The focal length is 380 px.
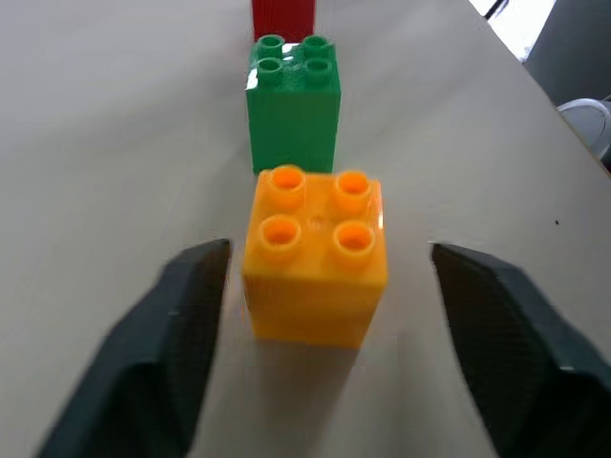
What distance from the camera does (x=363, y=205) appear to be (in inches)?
3.66

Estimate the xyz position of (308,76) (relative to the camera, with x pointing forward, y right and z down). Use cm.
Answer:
(12.8, 0.1, -5.3)

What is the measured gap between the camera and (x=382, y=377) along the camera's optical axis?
10.3 cm

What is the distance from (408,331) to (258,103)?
9.0 centimetres

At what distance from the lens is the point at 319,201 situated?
0.098m

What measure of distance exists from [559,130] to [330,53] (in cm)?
11.9

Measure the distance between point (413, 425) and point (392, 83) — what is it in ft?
0.524

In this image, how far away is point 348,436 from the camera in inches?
3.72

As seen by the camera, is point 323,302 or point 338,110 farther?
point 338,110

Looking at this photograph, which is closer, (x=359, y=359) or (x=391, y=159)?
(x=359, y=359)

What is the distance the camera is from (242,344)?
107mm

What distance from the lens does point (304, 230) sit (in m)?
0.091

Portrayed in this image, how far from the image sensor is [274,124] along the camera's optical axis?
0.137 meters

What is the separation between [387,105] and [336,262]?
0.122 m

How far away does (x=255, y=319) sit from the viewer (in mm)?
100

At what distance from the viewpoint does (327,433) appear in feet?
0.312

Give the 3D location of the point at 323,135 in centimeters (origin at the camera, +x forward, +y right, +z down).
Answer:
(14.1, 0.7, -3.5)

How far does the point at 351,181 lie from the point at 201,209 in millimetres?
67

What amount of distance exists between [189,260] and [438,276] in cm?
6.4

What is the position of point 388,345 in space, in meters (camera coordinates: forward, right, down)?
(0.107, 0.024, 0.033)
